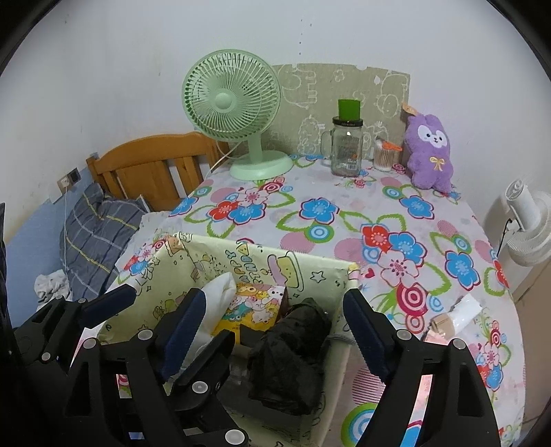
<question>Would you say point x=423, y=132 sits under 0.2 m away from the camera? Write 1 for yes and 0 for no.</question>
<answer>0</answer>
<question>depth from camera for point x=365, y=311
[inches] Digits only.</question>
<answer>3.4</answer>
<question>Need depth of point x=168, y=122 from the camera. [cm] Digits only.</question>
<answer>63.9</answer>
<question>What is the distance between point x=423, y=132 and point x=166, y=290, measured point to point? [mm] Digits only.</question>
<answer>619</answer>
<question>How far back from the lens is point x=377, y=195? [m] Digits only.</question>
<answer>0.416</answer>
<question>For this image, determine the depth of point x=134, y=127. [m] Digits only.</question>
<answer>0.679</answer>
